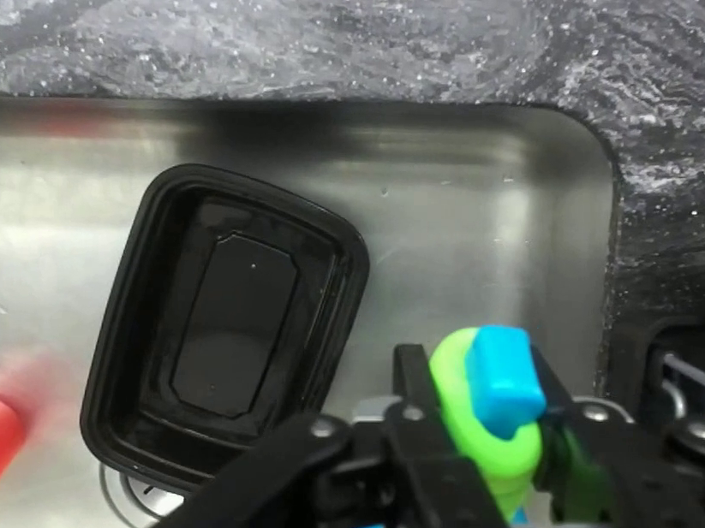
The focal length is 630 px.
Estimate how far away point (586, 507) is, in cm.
11.6
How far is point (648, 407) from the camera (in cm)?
27.3
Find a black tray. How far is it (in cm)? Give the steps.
Position in the image: (239, 285)
Endpoints: (109, 300), (333, 374)
Size in the image = √((333 - 109)² + (374 - 300)²) = 236 px
Actual size ≈ 15.7 cm
Distance from the camera = focal length × actual size / size in the image = 630 × 15.7 / 236 = 41.9 cm
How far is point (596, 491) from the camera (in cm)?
11.0
